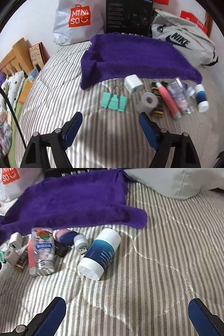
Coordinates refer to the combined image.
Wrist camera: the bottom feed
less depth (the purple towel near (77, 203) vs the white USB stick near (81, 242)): The white USB stick
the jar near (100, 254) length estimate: 0.081 m
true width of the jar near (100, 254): 0.037 m
